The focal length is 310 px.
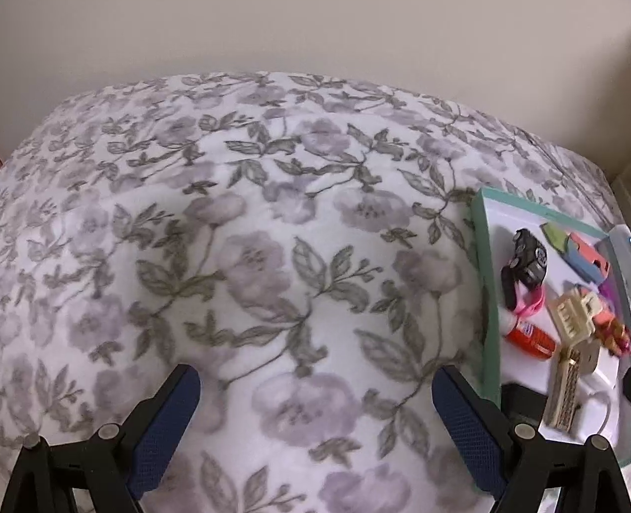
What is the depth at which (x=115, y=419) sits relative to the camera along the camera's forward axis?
0.598 ft

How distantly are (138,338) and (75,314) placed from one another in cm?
8.8

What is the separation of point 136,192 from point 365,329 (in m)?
0.287

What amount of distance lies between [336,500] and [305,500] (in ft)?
0.073

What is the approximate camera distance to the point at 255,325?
0.233 metres

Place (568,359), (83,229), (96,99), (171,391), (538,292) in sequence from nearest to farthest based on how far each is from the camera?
(171,391), (568,359), (538,292), (83,229), (96,99)

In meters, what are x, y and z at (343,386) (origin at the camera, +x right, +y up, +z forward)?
(0.021, -0.095, 0.210)

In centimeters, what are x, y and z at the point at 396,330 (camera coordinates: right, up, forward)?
(6.5, -5.9, 23.4)

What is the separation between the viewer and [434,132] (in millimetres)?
378

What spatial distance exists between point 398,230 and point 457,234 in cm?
6.5

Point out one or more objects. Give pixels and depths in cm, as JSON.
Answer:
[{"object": "flowered bedspread", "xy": [226, 251], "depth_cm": 26.9}, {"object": "tray", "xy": [490, 300], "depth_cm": 23.0}, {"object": "orange bottle", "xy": [532, 340], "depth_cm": 20.6}, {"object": "gold patterned bar", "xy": [564, 390], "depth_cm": 18.4}, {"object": "toy car", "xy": [529, 256], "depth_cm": 22.4}]

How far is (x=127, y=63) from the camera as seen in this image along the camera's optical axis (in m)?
0.469

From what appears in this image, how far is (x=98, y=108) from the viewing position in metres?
0.445

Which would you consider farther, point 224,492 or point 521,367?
point 521,367

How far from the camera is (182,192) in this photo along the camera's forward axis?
306 millimetres

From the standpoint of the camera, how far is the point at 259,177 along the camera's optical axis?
0.318 metres

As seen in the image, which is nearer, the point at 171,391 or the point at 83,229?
the point at 171,391

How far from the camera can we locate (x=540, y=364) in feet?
0.695
